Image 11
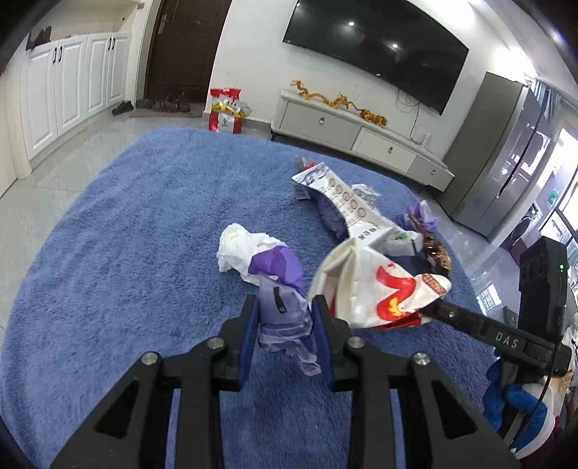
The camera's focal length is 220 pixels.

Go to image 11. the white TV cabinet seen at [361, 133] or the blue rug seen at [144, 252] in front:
blue rug
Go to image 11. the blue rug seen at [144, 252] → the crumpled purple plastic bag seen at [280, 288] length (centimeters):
14.0
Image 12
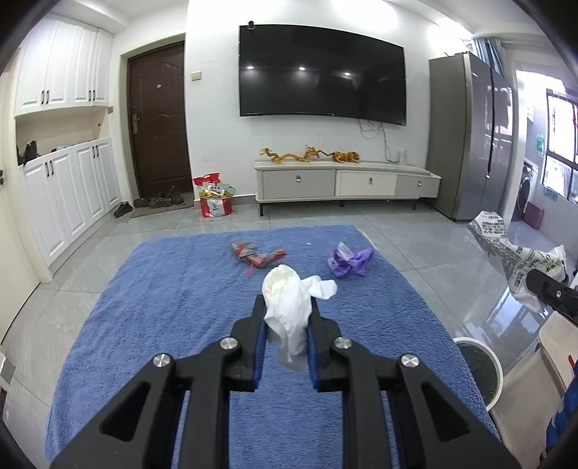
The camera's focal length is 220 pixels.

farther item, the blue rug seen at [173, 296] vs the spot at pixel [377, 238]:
spot at pixel [377, 238]
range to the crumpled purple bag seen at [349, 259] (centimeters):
36.0
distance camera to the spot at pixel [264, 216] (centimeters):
178.2
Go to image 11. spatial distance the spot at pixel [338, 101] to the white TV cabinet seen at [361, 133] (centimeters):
31.4
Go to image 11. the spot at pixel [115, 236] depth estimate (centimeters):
17.2
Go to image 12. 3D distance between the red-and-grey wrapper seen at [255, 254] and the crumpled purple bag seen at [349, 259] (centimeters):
17.2
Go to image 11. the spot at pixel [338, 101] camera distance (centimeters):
145.6
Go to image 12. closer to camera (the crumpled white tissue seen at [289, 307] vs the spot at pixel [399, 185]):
crumpled white tissue seen at [289, 307]
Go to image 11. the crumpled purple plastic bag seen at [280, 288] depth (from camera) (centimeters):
11.4
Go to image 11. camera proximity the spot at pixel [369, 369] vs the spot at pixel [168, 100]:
spot at pixel [369, 369]
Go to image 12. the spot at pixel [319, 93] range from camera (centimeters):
153.7
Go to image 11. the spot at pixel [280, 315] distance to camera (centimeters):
11.3
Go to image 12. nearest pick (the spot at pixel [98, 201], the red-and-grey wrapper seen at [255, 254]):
red-and-grey wrapper seen at [255, 254]
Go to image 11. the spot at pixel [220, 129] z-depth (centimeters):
151.3
